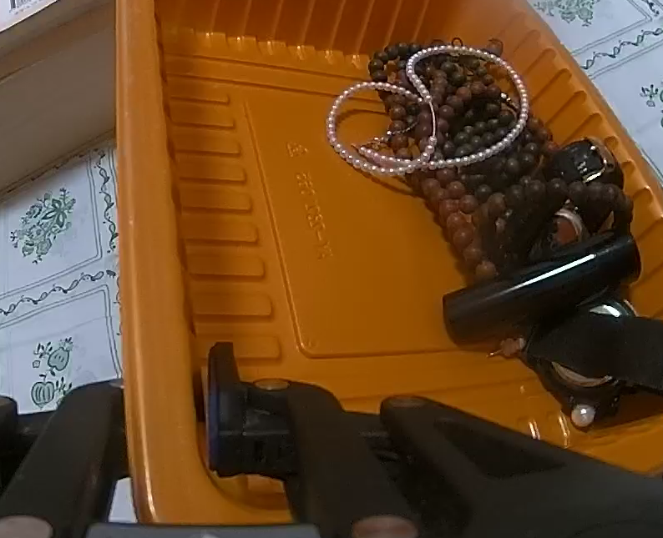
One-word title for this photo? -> Accessories
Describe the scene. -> An orange plastic tray sits on a white cloth with a green plant pattern. Inside it, strings of brown and dark beads, a pearly white strand, a shiny black cylinder and some dark items are piled toward the right side. Dark gripper fingers reach in from the bottom of the view.
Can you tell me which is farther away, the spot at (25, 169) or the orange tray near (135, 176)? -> the spot at (25, 169)
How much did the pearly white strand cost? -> I can't tell what the pearly white strand cost from a photo.
